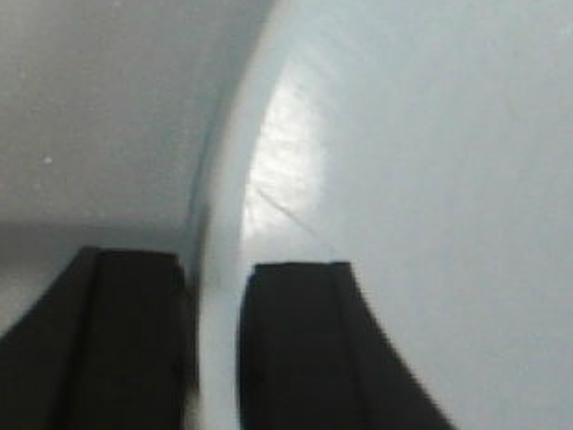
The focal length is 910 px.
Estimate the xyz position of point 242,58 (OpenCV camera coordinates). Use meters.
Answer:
(-0.007, -0.024, 0.137)

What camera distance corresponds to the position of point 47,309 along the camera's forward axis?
99mm

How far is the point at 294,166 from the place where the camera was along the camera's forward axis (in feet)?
0.470

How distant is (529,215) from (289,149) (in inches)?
1.95

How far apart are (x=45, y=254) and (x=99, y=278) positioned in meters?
0.031

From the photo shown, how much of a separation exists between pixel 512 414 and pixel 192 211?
0.076 metres

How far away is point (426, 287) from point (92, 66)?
0.069 metres

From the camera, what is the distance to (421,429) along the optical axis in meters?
0.087

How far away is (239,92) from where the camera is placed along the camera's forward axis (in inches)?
5.43

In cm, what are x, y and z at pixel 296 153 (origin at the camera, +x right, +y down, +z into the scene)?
(0.2, -1.0, 14.3)

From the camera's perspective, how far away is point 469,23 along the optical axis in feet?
0.491

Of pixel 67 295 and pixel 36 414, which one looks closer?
pixel 36 414

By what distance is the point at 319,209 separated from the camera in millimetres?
147

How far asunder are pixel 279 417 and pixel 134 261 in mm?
34

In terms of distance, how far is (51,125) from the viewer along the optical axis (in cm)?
13.0

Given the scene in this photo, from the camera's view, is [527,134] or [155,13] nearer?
[155,13]

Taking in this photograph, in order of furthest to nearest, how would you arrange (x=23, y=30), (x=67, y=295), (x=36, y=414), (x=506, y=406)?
(x=506, y=406) → (x=23, y=30) → (x=67, y=295) → (x=36, y=414)

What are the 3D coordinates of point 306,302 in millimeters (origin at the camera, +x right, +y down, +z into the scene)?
(2, 10, 106)

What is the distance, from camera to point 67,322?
0.317 ft

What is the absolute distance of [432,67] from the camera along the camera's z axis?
0.488ft

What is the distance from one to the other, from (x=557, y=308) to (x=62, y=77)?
10.1 cm

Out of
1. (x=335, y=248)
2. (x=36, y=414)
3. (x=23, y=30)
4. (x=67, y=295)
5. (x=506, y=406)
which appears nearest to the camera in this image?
(x=36, y=414)

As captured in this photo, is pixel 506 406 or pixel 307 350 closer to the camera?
pixel 307 350
